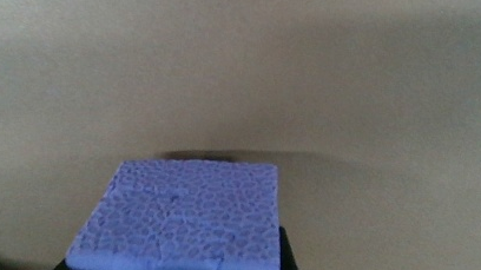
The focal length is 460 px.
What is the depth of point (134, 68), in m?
0.184
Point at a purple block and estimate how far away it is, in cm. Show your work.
Position in the image: (173, 258)
Endpoints: (68, 264), (278, 264)
Apparent size = 278 - 68 = 210 px
Real size ≈ 5.3 cm
Distance = focal length × real size / apparent size = 460 × 5.3 / 210 = 11.6 cm
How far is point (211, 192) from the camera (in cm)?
14.5
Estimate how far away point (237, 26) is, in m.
0.180
